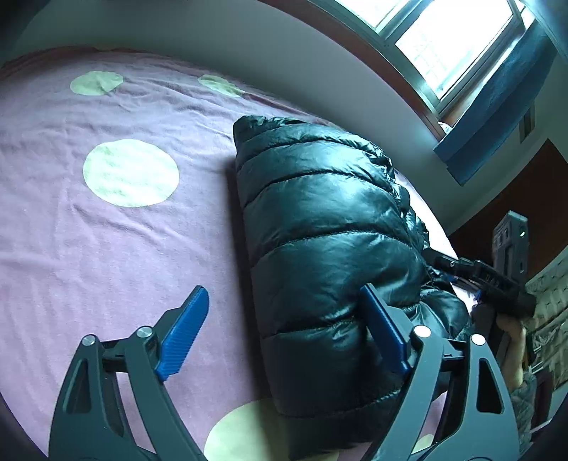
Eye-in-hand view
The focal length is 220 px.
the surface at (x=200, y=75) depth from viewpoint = 37cm
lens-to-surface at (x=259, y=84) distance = 52cm
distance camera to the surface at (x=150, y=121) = 23cm
